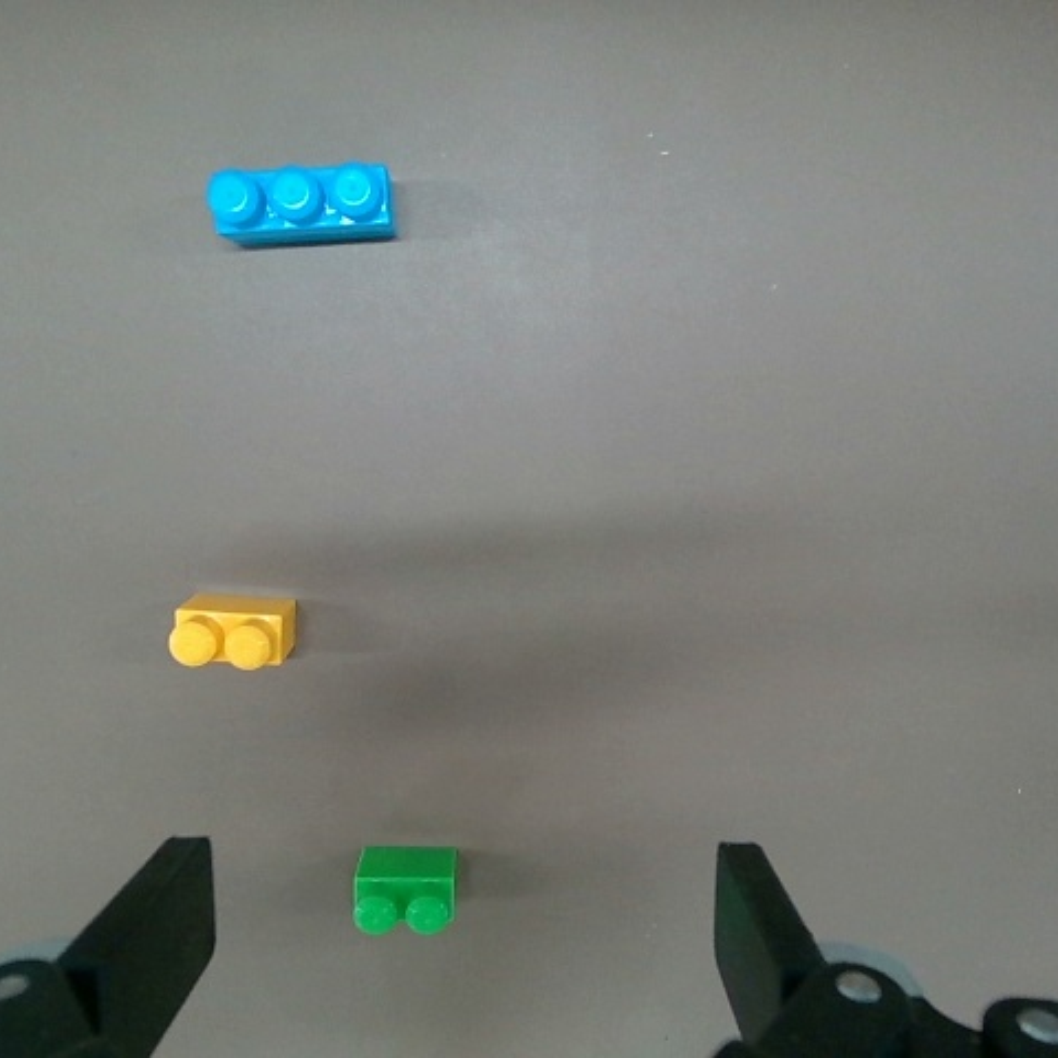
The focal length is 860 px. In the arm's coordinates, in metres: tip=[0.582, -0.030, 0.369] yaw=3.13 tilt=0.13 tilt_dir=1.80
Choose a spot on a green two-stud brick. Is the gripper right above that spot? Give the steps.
Green two-stud brick: pixel (400, 882)
Spot straight below the gripper: (487, 513)
Error right in the image ≈ -0.061 m
Error up in the image ≈ -0.227 m
Image right, in the arm's axes = (cos(yaw), sin(yaw)) = (cos(3.13), sin(3.13)) = (-1.000, 0.012)
Image up, in the arm's axes = (-sin(yaw), cos(yaw)) = (-0.012, -1.000)
Move = error right · image right + error up · image up = -0.061 · (-1.000, 0.012) + (-0.227) · (-0.012, -1.000) = (0.064, 0.226) m
Goal = tip + move = (0.582, -0.030) + (0.064, 0.226) = (0.646, 0.196) m
Length of the move = √(0.064² + 0.226²) = 0.235 m
Lined up (within 0.02 m)? 0.235 ≥ 0.02, so no
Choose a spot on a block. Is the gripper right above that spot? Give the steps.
Block: pixel (342, 203)
Spot straight below the gripper: (487, 513)
Error right in the image ≈ -0.071 m
Error up in the image ≈ 0.176 m
Image right, in the arm's axes = (cos(yaw), sin(yaw)) = (cos(3.13), sin(3.13)) = (-1.000, 0.012)
Image up, in the arm's axes = (-sin(yaw), cos(yaw)) = (-0.012, -1.000)
Move = error right · image right + error up · image up = -0.071 · (-1.000, 0.012) + 0.176 · (-0.012, -1.000) = (0.069, -0.177) m
Goal = tip + move = (0.582, -0.030) + (0.069, -0.177) = (0.651, -0.207) m
Length of the move = √(0.069² + (-0.177)²) = 0.190 m
Lined up (within 0.02 m)? 0.190 ≥ 0.02, so no
